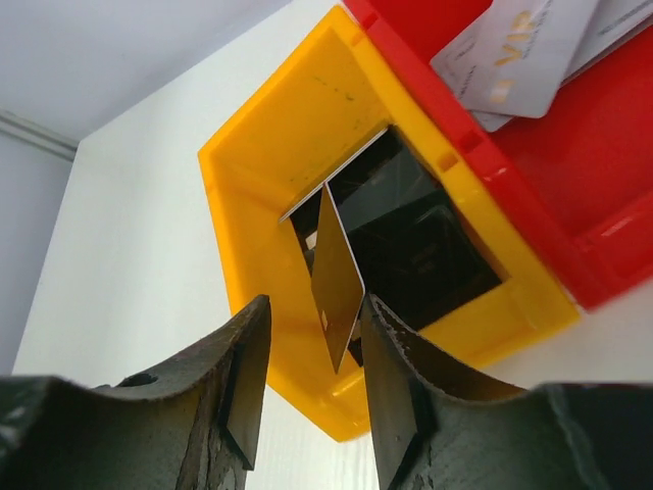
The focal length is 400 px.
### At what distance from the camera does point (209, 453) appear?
0.066 m

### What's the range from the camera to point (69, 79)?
0.548 m

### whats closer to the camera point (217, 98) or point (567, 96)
point (567, 96)

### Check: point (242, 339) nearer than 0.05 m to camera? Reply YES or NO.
NO

